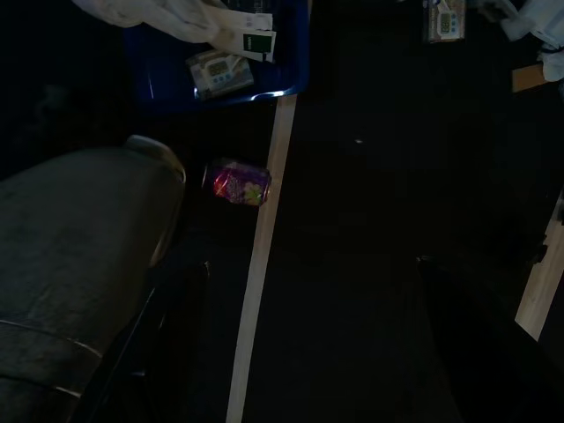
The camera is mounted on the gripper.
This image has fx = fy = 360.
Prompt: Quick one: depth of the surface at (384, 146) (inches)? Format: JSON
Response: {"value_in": 24}

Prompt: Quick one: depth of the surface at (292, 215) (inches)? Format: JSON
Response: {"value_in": 24}

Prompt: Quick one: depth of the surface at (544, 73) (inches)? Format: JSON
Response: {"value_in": 24}

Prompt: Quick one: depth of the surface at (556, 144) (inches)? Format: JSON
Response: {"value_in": 26}

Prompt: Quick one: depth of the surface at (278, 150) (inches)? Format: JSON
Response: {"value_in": 23}

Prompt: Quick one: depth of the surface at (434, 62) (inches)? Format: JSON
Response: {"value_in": 23}

